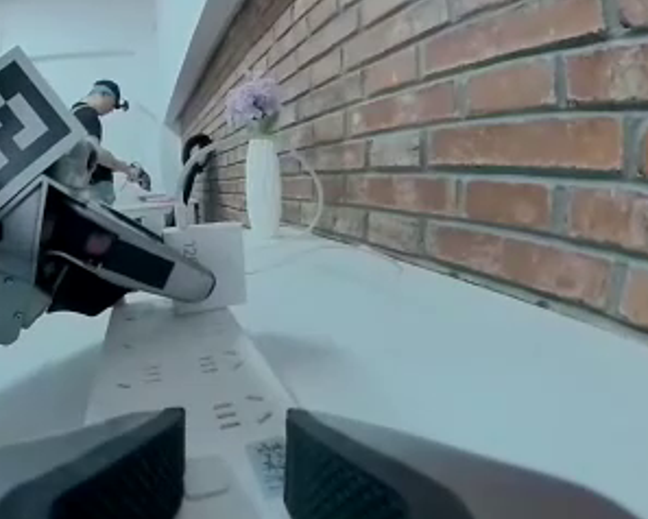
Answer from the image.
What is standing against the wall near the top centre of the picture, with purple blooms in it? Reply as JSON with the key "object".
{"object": "white vase of flowers"}
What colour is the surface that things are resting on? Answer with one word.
White
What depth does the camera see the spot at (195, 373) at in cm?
14.0 cm
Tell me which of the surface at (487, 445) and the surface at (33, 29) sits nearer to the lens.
the surface at (487, 445)
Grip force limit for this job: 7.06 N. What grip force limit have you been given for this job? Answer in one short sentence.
The grip force limit for this job is 7.06 N.
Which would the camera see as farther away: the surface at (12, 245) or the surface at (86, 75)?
the surface at (86, 75)
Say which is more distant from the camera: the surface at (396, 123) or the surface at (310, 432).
the surface at (396, 123)
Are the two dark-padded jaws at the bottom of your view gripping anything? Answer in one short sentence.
No, nothing can be seen gripped between the two jaws.
